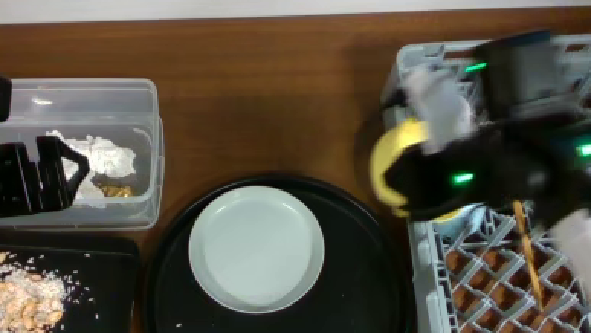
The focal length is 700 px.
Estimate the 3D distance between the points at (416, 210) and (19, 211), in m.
0.35
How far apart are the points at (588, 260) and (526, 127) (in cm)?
10.9
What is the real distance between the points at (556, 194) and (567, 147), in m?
0.03
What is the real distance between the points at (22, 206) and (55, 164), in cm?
4.7
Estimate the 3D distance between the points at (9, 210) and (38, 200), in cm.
2.6
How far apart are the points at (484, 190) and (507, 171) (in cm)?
6.6
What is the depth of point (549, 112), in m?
0.51
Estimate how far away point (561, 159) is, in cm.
45.1
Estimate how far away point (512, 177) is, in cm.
49.2
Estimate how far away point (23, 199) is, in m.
0.61
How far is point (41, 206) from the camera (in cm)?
62.6
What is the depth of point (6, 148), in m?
0.60
